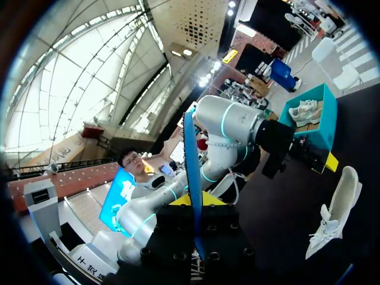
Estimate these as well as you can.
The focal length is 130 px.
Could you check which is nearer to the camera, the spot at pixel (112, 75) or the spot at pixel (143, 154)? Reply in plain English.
The spot at pixel (112, 75) is closest.
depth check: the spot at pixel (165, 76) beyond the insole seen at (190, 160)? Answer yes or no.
yes
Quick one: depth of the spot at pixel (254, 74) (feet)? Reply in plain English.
I'd say 16.7 ft.
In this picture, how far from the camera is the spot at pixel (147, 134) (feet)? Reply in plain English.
I'd say 23.4 ft.
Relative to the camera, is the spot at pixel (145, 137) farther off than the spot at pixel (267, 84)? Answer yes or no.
yes
